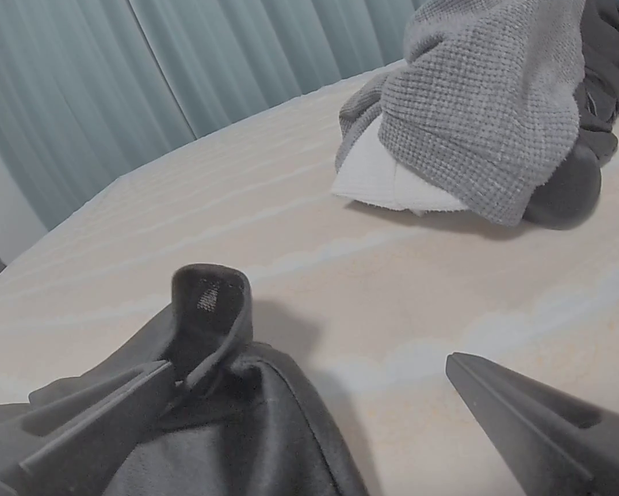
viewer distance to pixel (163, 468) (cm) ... 8.9
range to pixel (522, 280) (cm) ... 10.6
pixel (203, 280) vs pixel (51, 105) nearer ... pixel (203, 280)
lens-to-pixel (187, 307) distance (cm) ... 10.2
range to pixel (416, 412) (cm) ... 8.7
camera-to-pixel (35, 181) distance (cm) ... 159.4
